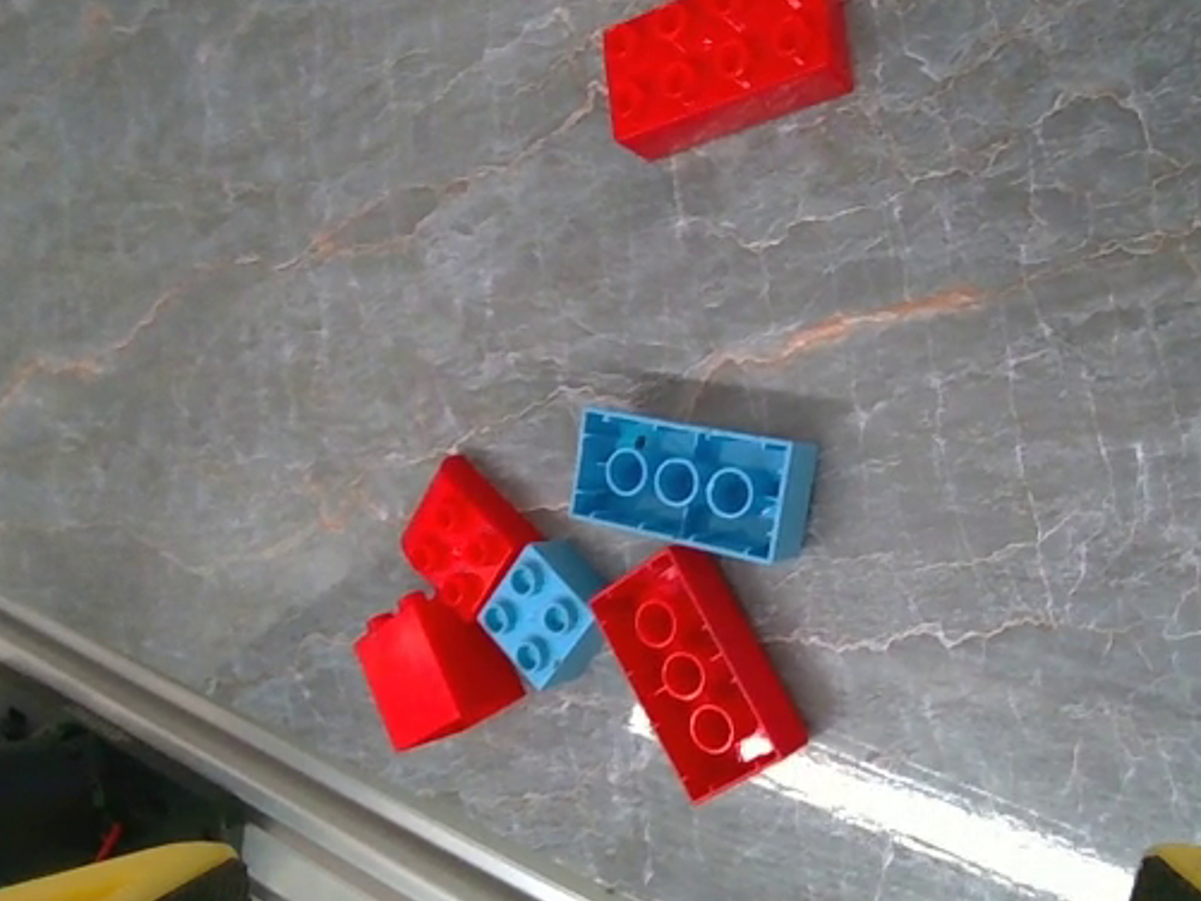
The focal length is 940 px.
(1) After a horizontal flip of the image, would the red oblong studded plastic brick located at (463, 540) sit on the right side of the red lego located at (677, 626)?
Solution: yes
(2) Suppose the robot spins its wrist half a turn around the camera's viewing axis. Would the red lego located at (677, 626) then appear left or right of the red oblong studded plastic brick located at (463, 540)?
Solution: left
